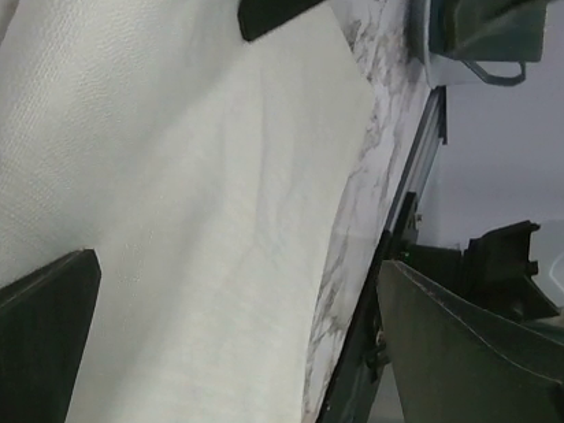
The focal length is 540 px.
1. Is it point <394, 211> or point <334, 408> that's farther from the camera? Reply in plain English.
Point <394, 211> sits farther back.
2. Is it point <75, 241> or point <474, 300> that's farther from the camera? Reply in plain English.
Point <474, 300> sits farther back.
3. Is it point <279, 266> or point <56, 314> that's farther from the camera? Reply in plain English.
Point <279, 266> sits farther back.
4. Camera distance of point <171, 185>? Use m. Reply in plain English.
About 0.185 m.
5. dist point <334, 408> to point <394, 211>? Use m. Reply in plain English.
It's about 0.219 m.
